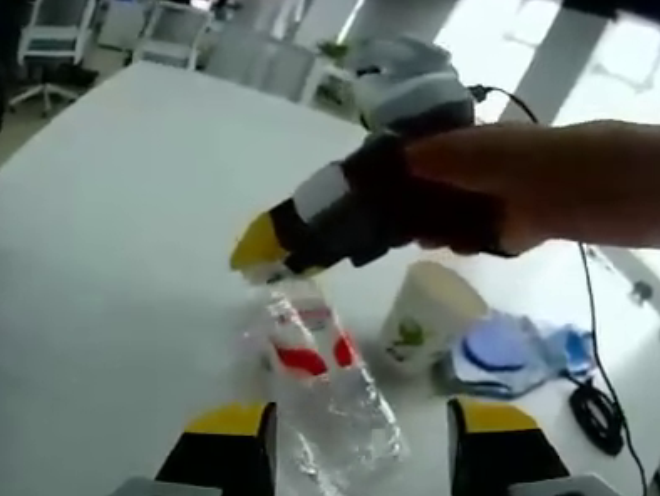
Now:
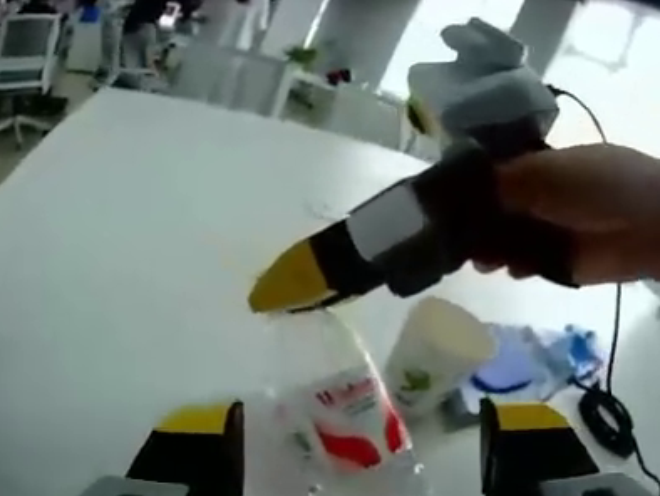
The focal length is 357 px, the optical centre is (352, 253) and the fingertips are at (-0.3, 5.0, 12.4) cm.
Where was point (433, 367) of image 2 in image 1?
[425, 319]
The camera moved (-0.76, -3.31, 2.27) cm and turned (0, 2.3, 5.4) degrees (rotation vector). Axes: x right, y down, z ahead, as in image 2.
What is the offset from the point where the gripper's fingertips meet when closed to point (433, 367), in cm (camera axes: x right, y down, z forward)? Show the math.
Same point in image 1: (425, 319)
Lens distortion: too large to triangulate
Depth by eye ≈ 23.0 cm
Right of the camera ≈ 5.5 cm
Down from the camera ≈ 7.8 cm
From the fingertips = (right, down, depth) − fingertips = (5.5, 7.8, 23.0) − (-0.3, 5.0, 12.4) = (5.8, 2.8, 10.6) cm
Between the fingers? no
